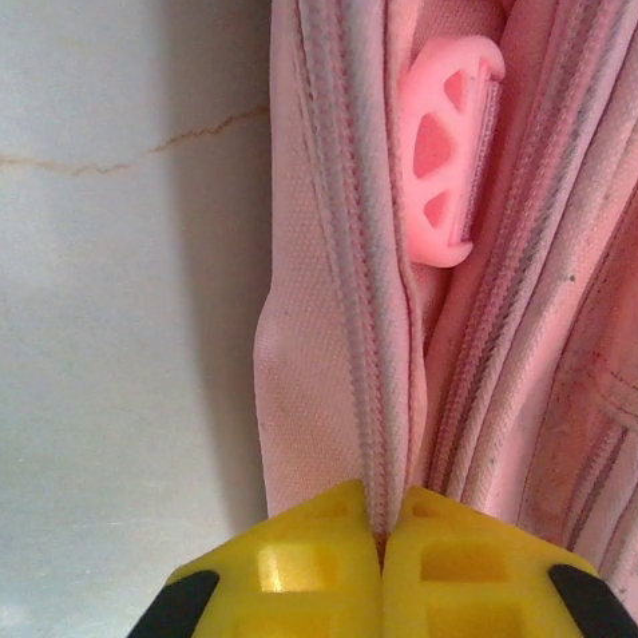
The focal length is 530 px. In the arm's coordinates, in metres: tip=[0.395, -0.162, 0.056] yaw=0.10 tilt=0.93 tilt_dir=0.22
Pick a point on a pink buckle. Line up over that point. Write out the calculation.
Pink buckle: at (448, 157)
Going straight down, the gripper lands at: (258, 442)
Offset right in the picture ≈ 0.015 m
Offset up in the picture ≈ 0.059 m
Picture right, in the arm's axes = (cos(yaw), sin(yaw)) = (cos(0.10), sin(0.10)) = (0.995, 0.100)
Picture up, in the arm's axes = (-sin(yaw), cos(yaw)) = (-0.100, 0.995)
Move = offset right * picture right + offset up * picture up = 0.015 * (0.995, 0.100) + 0.059 * (-0.100, 0.995) = (0.009, 0.060) m
Target = tip + move = (0.395, -0.162) + (0.009, 0.060) = (0.404, -0.102) m
Length of the move = sqrt(0.009^2 + 0.060^2) = 0.061 m
Lined up before moving (within 0.02 m)? 0.061 >= 0.02, so no
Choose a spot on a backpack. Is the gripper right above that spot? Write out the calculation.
Backpack: at (348, 331)
Going straight down, the gripper lands at: (258, 442)
Offset right in the picture ≈ -0.007 m (as if seen from straight overhead; perspective puts the point's pixel right of the landing spot)
Offset up in the picture ≈ 0.037 m
Picture right, in the arm's axes = (cos(yaw), sin(yaw)) = (cos(0.10), sin(0.10)) = (0.995, 0.100)
Picture up, in the arm's axes = (-sin(yaw), cos(yaw)) = (-0.100, 0.995)
Move = offset right * picture right + offset up * picture up = -0.007 * (0.995, 0.100) + 0.037 * (-0.100, 0.995) = (-0.011, 0.036) m
Target = tip + move = (0.395, -0.162) + (-0.011, 0.036) = (0.384, -0.126) m
Length of the move = sqrt((-0.011)^2 + 0.036^2) = 0.038 m
Lined up (within 0.02 m)? 0.038 >= 0.02, so no
